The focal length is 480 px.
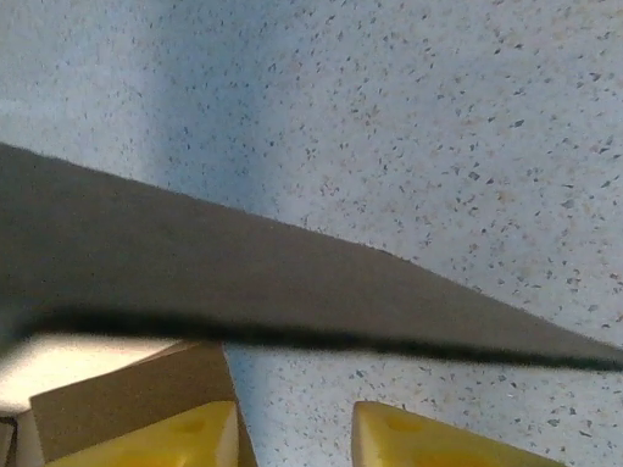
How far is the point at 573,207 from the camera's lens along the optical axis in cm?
19.8

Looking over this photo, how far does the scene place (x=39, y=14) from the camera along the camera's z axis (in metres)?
0.440

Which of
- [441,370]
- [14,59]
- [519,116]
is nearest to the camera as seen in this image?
[519,116]

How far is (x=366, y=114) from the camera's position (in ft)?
0.816

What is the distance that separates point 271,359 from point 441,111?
0.597ft

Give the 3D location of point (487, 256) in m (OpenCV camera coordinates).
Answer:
(0.079, 0.011, 0.220)

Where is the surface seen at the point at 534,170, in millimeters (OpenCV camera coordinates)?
(93, -26, 205)

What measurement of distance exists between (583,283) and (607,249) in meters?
0.016

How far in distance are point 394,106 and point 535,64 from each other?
0.211 feet

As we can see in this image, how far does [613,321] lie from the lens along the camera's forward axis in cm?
19.3

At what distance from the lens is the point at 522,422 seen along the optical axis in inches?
8.57

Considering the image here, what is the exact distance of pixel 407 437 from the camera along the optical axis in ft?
0.242

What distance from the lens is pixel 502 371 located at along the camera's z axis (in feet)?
0.724

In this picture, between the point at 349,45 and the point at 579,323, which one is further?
the point at 349,45

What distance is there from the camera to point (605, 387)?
7.75 inches

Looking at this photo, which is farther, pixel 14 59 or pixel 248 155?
pixel 14 59

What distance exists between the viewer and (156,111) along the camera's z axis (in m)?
0.350

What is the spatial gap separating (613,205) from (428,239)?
77 millimetres

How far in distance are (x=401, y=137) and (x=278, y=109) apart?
8.1cm

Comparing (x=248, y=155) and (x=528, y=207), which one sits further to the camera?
(x=248, y=155)

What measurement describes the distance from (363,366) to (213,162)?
0.163 metres

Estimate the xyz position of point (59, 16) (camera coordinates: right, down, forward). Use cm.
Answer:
(-22.6, -19.5, 41.9)

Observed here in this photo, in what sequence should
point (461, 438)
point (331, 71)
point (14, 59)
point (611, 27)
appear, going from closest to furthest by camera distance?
1. point (461, 438)
2. point (611, 27)
3. point (331, 71)
4. point (14, 59)
